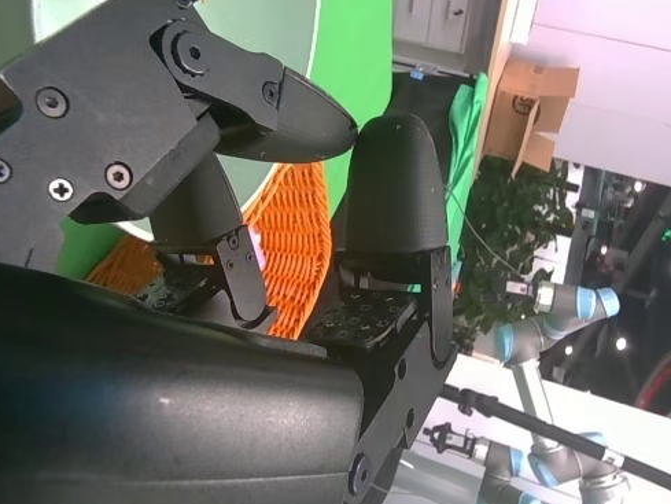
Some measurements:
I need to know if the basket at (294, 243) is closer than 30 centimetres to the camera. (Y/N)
N.

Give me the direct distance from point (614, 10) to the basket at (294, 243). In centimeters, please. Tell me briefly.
Close to 223 centimetres.

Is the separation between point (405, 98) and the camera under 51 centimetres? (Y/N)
N.

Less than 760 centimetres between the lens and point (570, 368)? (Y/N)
Y.

